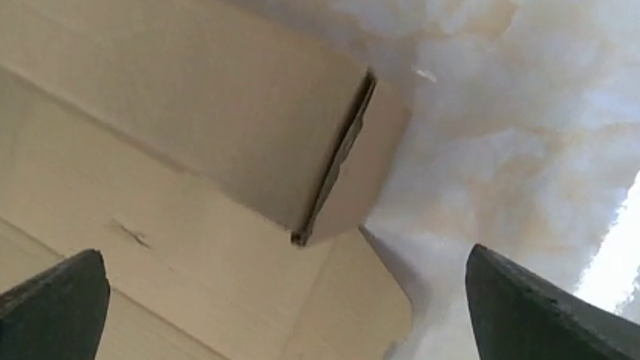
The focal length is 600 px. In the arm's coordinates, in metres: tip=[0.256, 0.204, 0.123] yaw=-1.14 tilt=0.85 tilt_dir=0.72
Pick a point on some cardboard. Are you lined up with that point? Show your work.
Cardboard: pixel (247, 104)
Where the gripper would land if lowered straight down: (321, 241)
Error right in the picture ≈ -0.017 m
Error up in the picture ≈ 0.039 m
Picture right, in the arm's axes = (cos(yaw), sin(yaw)) = (cos(-1.14), sin(-1.14)) = (0.418, -0.909)
Picture up, in the arm's axes = (-sin(yaw), cos(yaw)) = (0.909, 0.418)
Move = error right × picture right + error up × picture up = -0.017 × (0.418, -0.909) + 0.039 × (0.909, 0.418) = (0.028, 0.032) m
Target = tip + move = (0.256, 0.204) + (0.028, 0.032) = (0.284, 0.236) m
Distance to move = √(0.028² + 0.032²) = 0.043 m
Lined up (within 0.02 m)? 0.043 ≥ 0.02, so no
